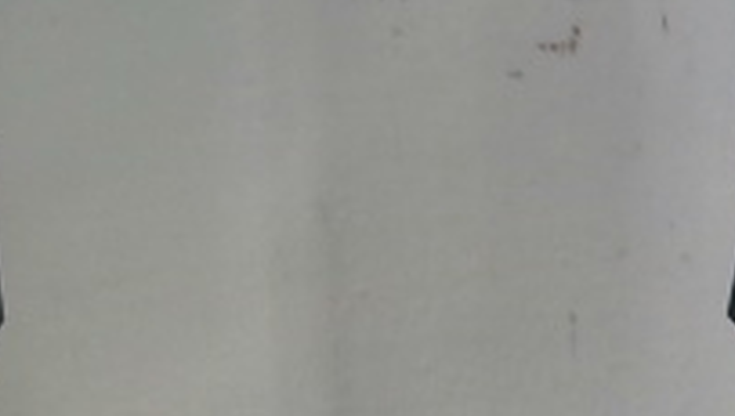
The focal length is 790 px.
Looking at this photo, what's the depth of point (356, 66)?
Point (356, 66) sits 25.5 centimetres from the camera.

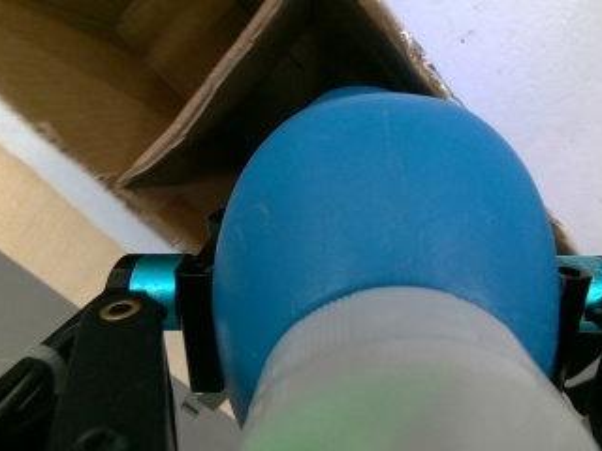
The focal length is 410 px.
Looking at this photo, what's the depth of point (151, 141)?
Point (151, 141) sits 18.8 centimetres from the camera.

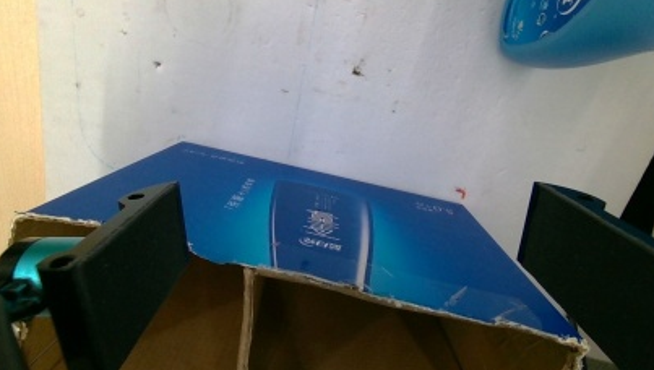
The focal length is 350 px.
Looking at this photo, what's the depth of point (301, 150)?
Point (301, 150) sits 29.3 centimetres from the camera.

